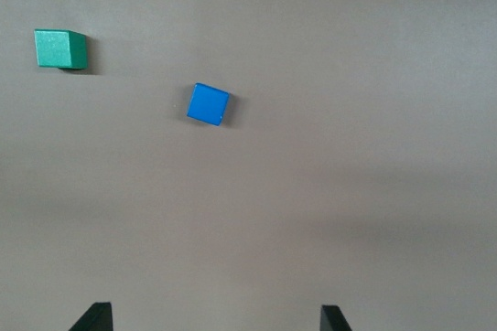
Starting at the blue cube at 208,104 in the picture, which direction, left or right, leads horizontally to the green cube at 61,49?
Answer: left
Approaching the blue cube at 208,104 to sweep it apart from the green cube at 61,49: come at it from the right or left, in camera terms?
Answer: left
